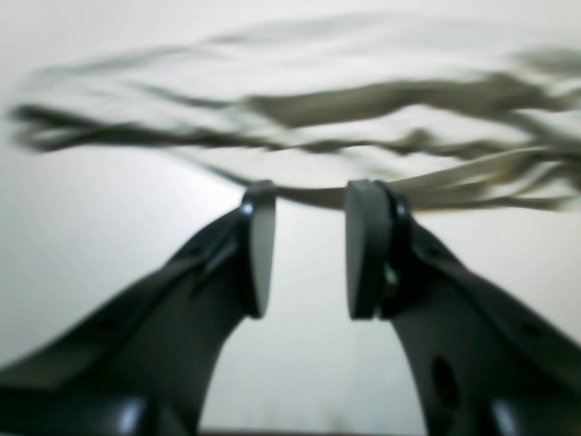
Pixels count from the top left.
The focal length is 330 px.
Work out how far point [321, 129] is from the camera's viewpoint. In this image, the depth of point [321, 129] is roughly 0.247 m.
is point [348, 59] behind point [89, 163] depth-wise yes
depth from camera for the t-shirt at pixel [344, 109] Measured from the camera, the t-shirt at pixel [344, 109] is 0.259 m away.
